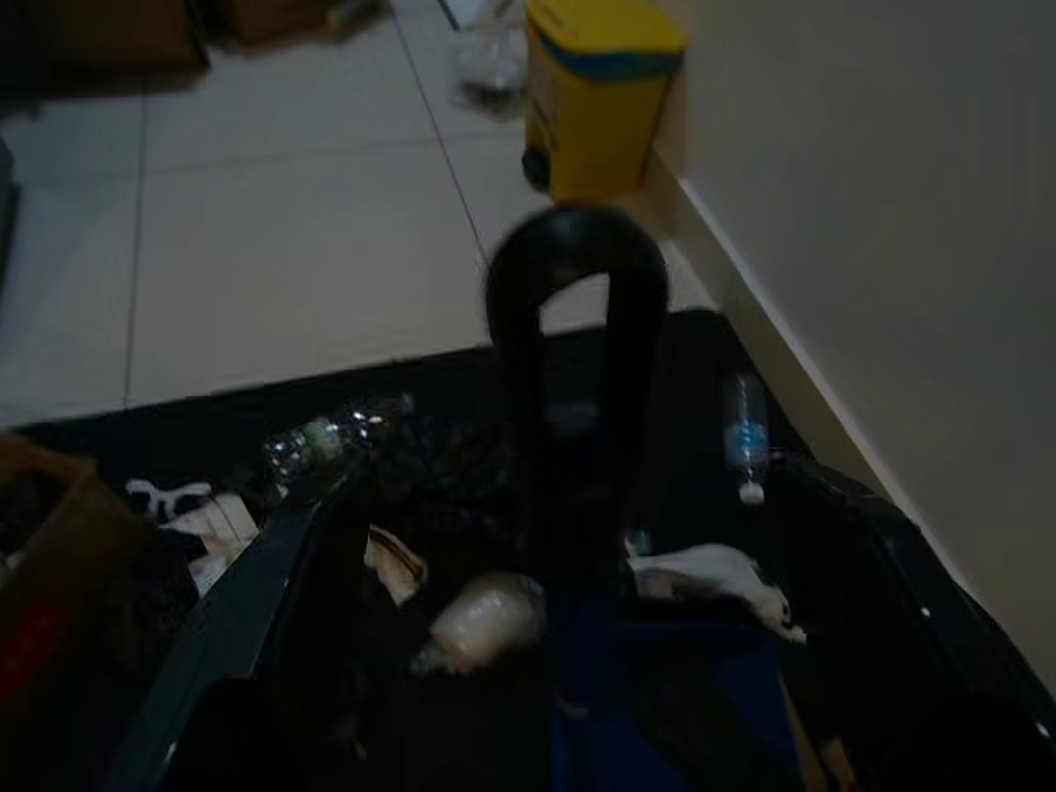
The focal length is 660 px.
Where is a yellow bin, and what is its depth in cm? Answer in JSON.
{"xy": [603, 56], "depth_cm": 97.9}
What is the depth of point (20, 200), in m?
1.097
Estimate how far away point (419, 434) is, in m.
0.758
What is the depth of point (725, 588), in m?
0.733
